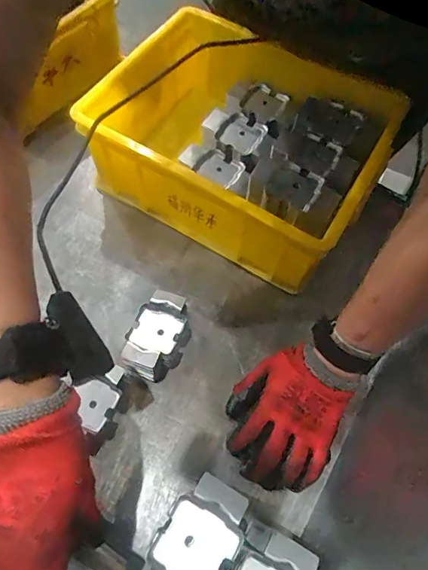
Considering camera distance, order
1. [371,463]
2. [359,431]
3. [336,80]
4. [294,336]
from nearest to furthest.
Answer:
1. [371,463]
2. [359,431]
3. [294,336]
4. [336,80]

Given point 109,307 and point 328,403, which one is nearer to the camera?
point 328,403

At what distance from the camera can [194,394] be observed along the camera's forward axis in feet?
1.566

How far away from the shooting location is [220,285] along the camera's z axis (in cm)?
53.4

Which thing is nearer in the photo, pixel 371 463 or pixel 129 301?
pixel 371 463

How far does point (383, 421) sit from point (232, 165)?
0.356 m

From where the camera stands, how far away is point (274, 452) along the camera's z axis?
41.4 cm

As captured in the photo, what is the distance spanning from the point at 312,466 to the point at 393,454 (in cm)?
11.1

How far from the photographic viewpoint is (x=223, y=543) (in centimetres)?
41.0

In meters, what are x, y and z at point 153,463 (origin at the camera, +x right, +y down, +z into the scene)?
(-0.063, 0.184, 0.440)

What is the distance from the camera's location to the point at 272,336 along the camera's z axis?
19.98 inches

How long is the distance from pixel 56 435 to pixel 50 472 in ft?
0.071

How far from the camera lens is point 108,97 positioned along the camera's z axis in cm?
51.3

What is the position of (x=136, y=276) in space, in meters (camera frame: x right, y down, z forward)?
(-0.098, -0.010, 0.535)

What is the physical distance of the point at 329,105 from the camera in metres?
0.552

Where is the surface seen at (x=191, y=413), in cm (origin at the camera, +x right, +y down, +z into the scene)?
(-2.4, 14.0, 46.8)

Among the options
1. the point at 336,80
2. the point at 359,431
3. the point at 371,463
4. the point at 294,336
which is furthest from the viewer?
the point at 336,80

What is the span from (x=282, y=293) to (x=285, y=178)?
13.9 centimetres

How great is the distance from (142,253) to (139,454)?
0.794 ft

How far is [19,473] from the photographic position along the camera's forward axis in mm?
256

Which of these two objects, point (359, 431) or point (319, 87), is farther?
point (319, 87)

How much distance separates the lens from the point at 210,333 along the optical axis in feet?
1.670

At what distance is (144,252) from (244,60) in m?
0.321
